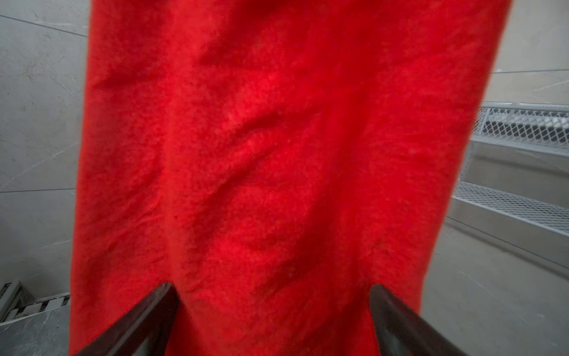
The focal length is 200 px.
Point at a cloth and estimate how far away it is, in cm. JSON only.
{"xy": [277, 138], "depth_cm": 7.2}
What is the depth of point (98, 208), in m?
0.08
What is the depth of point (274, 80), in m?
0.07
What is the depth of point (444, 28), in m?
0.07
